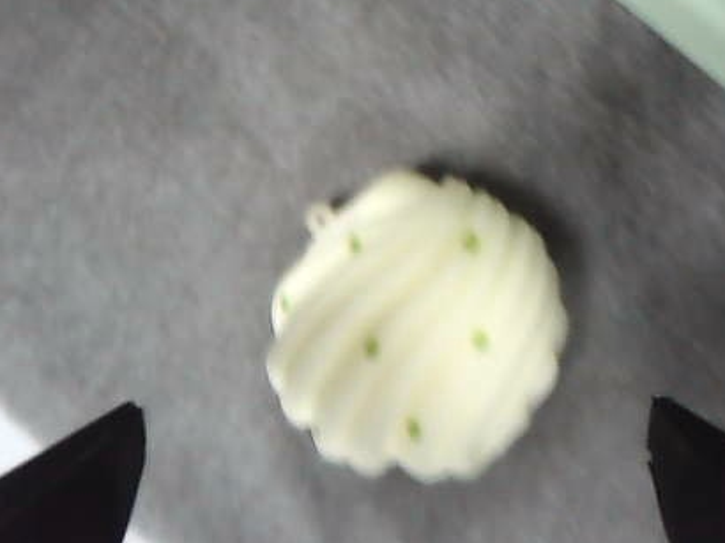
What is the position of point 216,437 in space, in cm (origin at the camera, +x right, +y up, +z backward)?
(-3.2, -3.6, -17.8)

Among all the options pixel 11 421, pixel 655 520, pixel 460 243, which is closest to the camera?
pixel 460 243

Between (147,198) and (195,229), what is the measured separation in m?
0.012

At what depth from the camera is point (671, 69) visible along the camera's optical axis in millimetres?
152

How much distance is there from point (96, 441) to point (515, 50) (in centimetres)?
10.5

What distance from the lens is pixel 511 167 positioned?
160 millimetres

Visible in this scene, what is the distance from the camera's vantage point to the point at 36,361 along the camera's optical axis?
183 millimetres

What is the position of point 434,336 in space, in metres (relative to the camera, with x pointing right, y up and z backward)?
(0.013, -0.011, -0.139)

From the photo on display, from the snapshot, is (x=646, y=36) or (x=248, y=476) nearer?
(x=646, y=36)

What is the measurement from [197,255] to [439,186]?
0.057 metres

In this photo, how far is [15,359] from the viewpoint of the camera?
18.4cm

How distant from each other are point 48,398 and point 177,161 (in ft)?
0.202

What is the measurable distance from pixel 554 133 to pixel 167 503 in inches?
4.58

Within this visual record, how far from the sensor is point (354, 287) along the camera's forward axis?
5.70 inches

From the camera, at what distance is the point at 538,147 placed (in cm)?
15.8

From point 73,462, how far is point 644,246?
0.363ft

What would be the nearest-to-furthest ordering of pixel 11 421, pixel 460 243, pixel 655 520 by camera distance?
pixel 460 243 < pixel 655 520 < pixel 11 421

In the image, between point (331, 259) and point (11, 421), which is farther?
point (11, 421)

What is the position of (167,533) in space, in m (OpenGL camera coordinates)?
(-0.043, -0.058, -0.183)

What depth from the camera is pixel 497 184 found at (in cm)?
16.1

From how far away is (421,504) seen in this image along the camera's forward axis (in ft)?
0.564

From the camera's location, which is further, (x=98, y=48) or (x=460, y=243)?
(x=98, y=48)

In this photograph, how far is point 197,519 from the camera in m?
0.181
